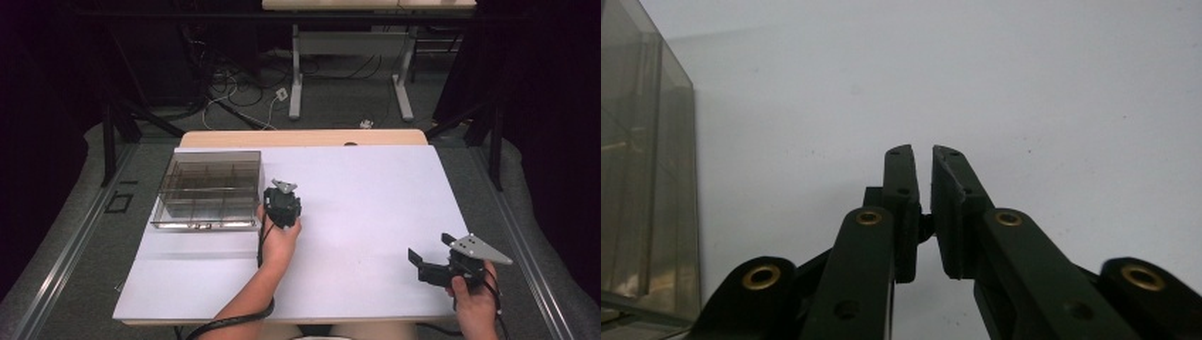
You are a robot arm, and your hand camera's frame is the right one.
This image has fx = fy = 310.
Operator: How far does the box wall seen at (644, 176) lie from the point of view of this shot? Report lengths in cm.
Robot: 10.5 centimetres
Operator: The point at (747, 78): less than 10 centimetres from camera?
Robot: no
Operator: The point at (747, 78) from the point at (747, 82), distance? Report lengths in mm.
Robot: 4 millimetres
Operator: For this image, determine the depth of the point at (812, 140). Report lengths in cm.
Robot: 15.8 centimetres
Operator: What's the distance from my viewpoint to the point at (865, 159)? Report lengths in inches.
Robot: 6.1 inches
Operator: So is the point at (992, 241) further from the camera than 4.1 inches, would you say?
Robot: no
